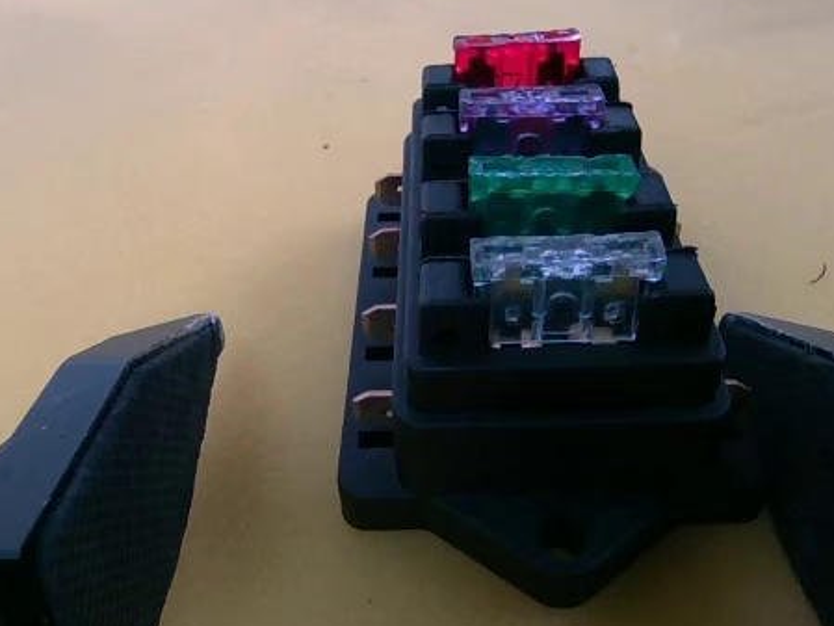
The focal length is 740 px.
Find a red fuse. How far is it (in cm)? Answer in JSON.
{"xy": [547, 56], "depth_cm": 13.0}
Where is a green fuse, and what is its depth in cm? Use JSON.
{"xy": [522, 195], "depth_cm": 9.9}
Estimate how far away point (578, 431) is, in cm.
8.5
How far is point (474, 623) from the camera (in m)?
0.089
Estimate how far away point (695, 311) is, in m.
0.084
